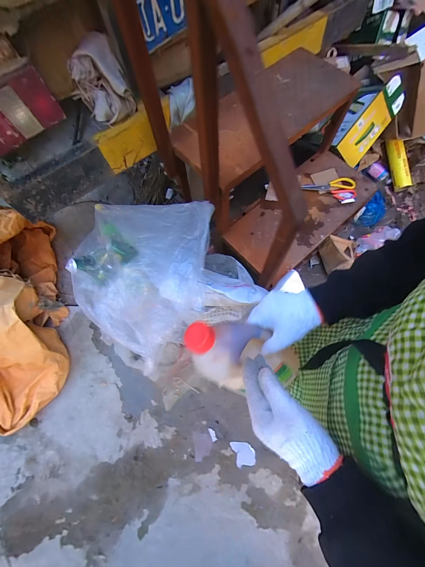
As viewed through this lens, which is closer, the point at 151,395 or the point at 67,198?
the point at 67,198

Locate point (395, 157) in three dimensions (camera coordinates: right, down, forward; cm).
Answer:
(109.7, -75.4, 145.3)

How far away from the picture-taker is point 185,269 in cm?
77.9

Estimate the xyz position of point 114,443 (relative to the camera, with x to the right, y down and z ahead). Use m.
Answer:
(-0.447, 0.727, 1.103)

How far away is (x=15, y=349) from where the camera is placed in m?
0.989

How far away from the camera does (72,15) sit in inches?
24.97

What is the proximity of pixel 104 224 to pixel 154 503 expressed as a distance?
120.4 centimetres

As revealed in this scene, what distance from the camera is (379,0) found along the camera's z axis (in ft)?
3.737

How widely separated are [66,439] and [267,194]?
4.848 ft

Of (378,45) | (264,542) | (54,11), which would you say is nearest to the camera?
(54,11)

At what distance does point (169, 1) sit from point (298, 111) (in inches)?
21.66

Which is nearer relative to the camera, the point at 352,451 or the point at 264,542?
the point at 352,451

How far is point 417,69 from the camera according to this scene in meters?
1.146

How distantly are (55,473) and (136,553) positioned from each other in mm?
467

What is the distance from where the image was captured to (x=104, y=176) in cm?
85.3

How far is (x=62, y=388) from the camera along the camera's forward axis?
3.844 feet

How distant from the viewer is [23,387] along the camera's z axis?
114.0cm

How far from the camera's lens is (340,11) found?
1008 mm

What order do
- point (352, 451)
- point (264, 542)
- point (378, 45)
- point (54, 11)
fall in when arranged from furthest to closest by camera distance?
point (378, 45)
point (264, 542)
point (54, 11)
point (352, 451)

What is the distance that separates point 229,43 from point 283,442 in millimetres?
602

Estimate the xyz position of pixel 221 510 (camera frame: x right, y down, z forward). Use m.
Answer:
(0.036, 0.945, 1.012)

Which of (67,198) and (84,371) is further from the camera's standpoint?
(84,371)

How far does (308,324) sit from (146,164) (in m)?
1.595
